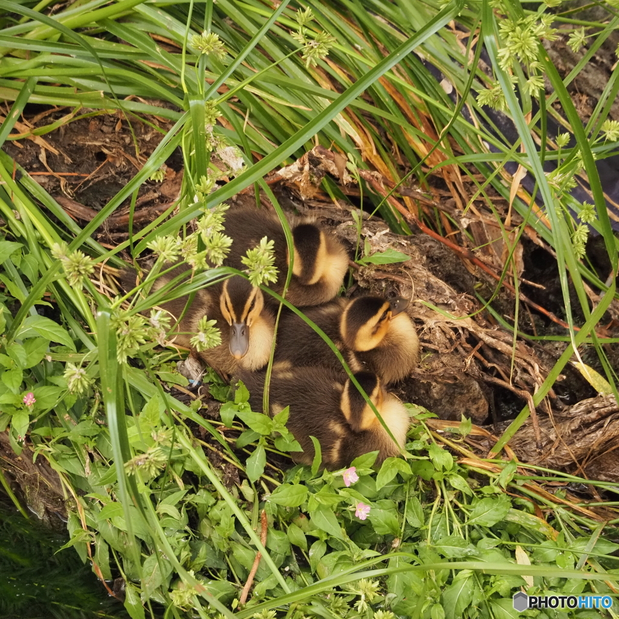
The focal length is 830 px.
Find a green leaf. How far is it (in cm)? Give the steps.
Position in the image: (46, 330)
Edges: (23, 321), (72, 340)
Size in the image = √((72 − 23)² + (340 − 321)²) = 53 px
True size ≈ 3.8 cm
Distance = focal length × true size / size in the image = 830 × 3.8 / 53 = 59.5 cm
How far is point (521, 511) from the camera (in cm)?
63.6
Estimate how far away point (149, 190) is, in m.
0.730
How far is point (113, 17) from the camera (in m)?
0.631
